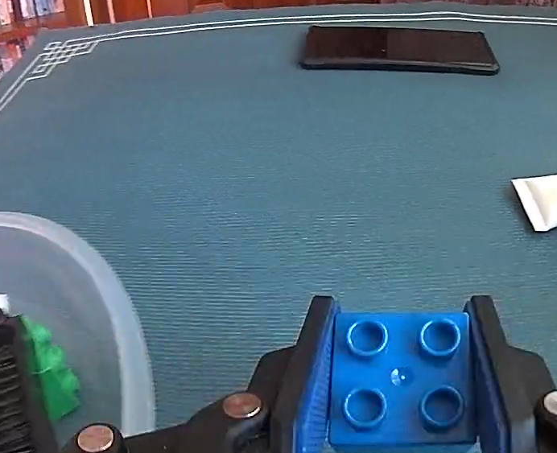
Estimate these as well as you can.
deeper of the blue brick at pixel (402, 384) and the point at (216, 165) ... The point at (216, 165).
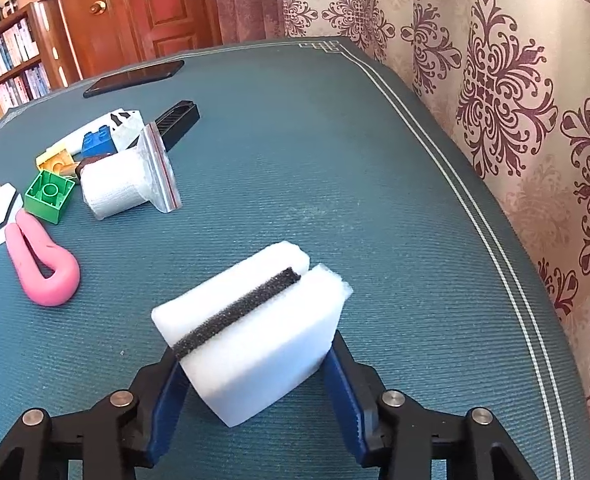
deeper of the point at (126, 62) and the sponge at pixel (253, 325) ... The point at (126, 62).
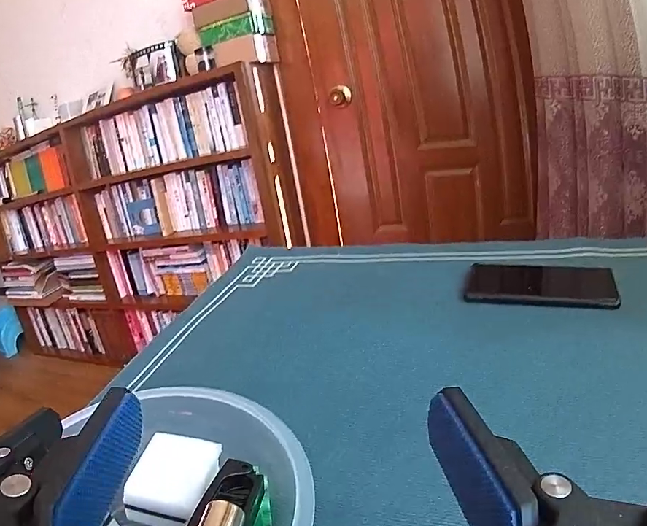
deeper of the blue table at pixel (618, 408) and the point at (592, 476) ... The blue table at pixel (618, 408).
